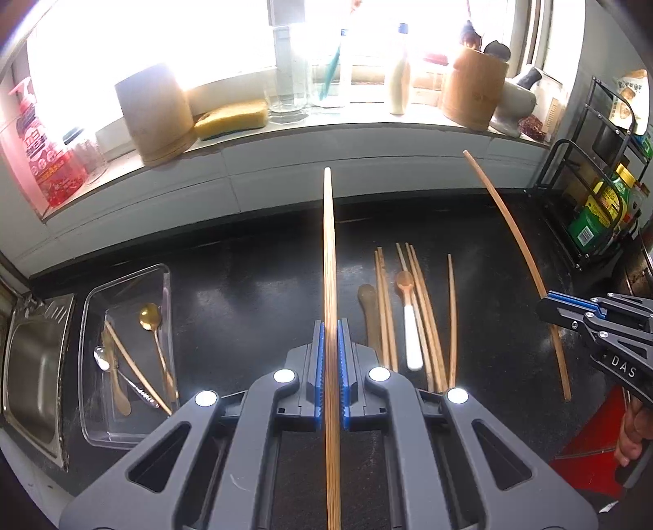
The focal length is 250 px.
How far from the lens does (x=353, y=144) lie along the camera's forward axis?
33.0 cm

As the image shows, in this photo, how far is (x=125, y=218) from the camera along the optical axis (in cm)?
32.9

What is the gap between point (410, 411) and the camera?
62 millimetres

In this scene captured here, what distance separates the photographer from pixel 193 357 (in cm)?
29.2

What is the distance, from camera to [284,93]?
30.0cm

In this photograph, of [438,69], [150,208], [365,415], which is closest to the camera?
[365,415]

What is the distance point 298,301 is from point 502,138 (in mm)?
466

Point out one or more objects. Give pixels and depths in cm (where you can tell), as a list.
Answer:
- steel sink (33,367)
- stubby wooden utensil (369,314): 32.8 cm
- pale chopstick (329,261): 14.3 cm
- wire rack (592,204)
- gold spoon (150,316): 30.3 cm
- black desk (245,294): 35.0 cm

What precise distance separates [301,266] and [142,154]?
0.296 metres

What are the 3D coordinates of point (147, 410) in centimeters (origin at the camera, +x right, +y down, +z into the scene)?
(-25.1, 20.4, 23.6)

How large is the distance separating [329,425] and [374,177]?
0.368m

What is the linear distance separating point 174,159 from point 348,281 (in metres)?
0.310

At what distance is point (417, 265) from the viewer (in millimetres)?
372

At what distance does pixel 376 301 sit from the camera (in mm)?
340

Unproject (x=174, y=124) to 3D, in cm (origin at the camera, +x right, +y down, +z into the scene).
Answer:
(-19.9, -18.3, 24.4)

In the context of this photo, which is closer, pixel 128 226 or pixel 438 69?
pixel 438 69

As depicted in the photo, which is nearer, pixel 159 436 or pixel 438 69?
pixel 159 436

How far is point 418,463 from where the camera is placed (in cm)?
4.3
